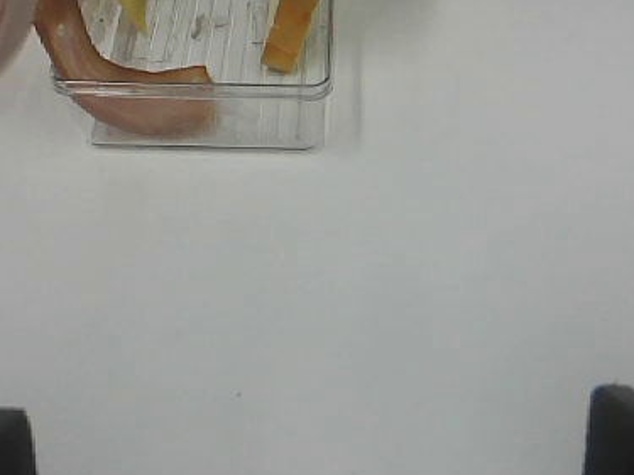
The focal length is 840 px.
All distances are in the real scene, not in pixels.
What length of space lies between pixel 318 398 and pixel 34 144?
202 mm

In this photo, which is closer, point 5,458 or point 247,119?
point 5,458

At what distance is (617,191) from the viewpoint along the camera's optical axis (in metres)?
0.41

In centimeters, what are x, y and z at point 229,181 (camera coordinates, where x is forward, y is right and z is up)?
(41.9, -4.4, 2.8)

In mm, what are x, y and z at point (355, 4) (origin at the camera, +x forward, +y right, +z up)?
(494, 23, 136)

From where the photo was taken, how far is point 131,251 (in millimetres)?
395

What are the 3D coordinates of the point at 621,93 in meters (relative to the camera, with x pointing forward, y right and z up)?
(0.452, 0.160, 0.076)

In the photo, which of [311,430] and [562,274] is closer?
[311,430]

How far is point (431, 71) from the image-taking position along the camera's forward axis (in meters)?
0.46

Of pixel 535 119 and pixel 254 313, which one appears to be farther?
pixel 535 119

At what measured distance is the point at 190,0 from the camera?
495 mm

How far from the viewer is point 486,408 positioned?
351 millimetres

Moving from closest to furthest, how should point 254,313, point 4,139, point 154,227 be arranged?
point 254,313 → point 154,227 → point 4,139

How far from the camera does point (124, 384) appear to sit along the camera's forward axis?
35.6 centimetres

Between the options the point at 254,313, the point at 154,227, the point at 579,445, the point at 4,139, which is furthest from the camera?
the point at 4,139

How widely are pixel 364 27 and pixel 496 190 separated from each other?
0.432 feet

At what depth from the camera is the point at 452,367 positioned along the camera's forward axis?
361 millimetres

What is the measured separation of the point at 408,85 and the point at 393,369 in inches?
6.65

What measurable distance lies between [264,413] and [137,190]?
0.14 meters

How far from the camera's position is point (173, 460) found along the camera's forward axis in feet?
1.11

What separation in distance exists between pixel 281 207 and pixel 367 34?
0.13 meters

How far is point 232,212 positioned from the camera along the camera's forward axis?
40.8 centimetres

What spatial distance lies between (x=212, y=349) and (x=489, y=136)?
0.18m
